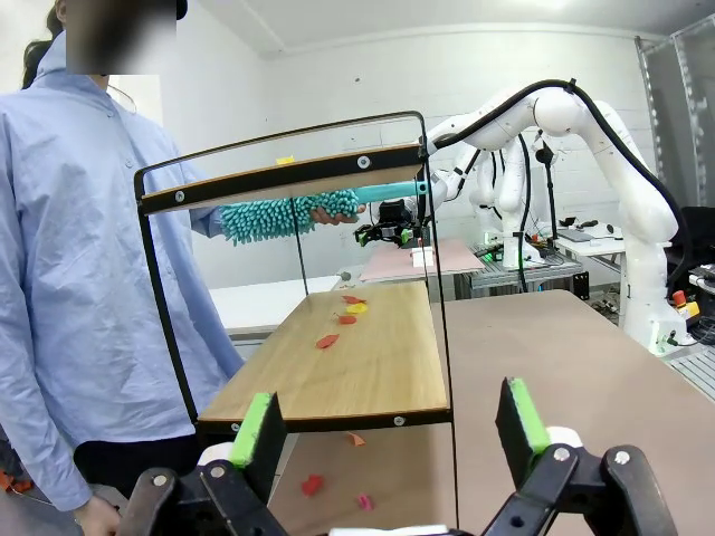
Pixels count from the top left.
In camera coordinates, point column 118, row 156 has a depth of 465 mm.
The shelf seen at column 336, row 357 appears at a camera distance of 389 mm.
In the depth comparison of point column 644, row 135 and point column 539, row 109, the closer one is point column 539, row 109.
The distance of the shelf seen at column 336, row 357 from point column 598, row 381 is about 428 mm.
